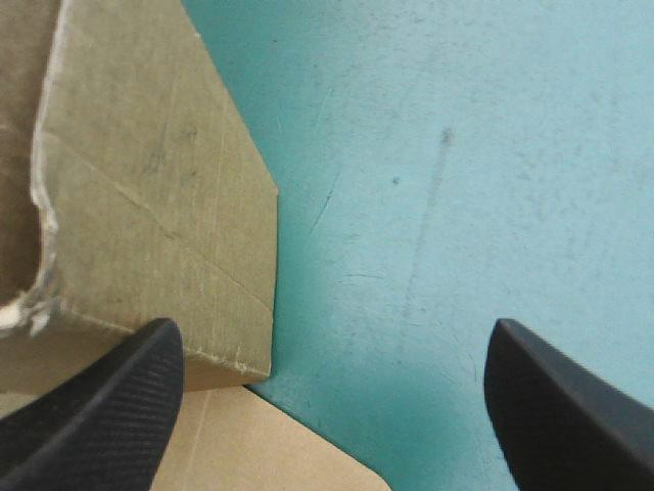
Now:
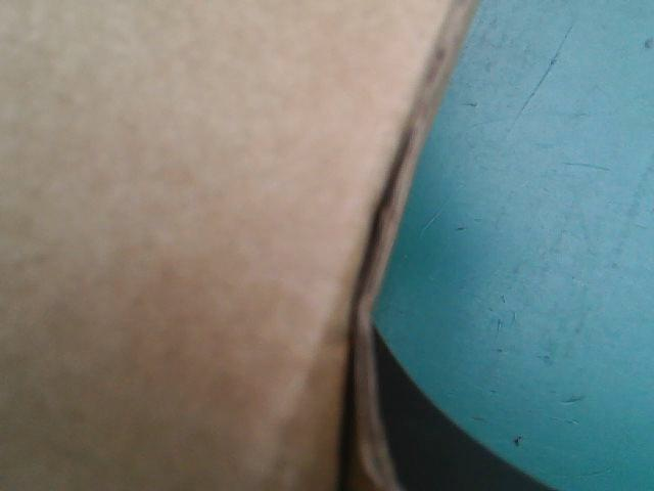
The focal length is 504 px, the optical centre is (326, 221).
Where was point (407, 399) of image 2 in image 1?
on the gripper
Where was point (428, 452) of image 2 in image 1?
on the gripper
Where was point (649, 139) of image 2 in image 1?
[398, 251]
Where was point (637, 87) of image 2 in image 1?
[383, 213]
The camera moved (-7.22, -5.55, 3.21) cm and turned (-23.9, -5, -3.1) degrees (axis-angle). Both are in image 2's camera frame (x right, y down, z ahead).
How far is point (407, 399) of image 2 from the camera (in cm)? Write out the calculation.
In image 1: it moves with the camera, so can't triangulate
Estimated depth ~ 8.7 cm
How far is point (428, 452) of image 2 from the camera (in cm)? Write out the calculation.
In image 1: it moves with the camera, so can't triangulate
Estimated depth ~ 6.9 cm
